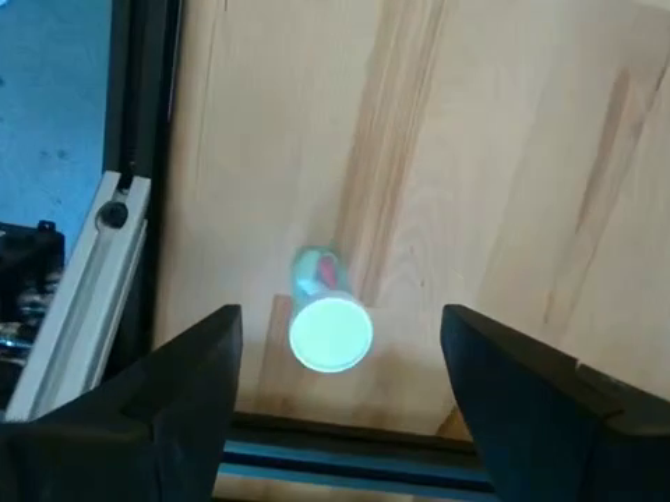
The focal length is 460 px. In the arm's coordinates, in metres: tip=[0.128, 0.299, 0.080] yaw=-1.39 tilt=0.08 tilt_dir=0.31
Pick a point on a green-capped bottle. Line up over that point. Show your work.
Green-capped bottle: at (330, 332)
Going straight down, the gripper lands at: (332, 228)
Offset right in the image ≈ -0.003 m
Offset up in the image ≈ -0.017 m
Image right, in the arm's axes = (cos(yaw), sin(yaw)) = (cos(-1.39), sin(-1.39)) = (0.180, -0.984)
Image up, in the arm's axes = (-sin(yaw), cos(yaw)) = (0.984, 0.180)
Move = offset right × image right + offset up × image up = -0.003 × (0.180, -0.984) + (-0.017) × (0.984, 0.180) = (-0.017, 0.000) m
Goal = tip + move = (0.128, 0.299) + (-0.017, 0.000) = (0.111, 0.299) m
Distance to move = √((-0.017)² + 0.000²) = 0.017 m
Lined up before moving (within 0.02 m)? 0.017 < 0.02, so yes
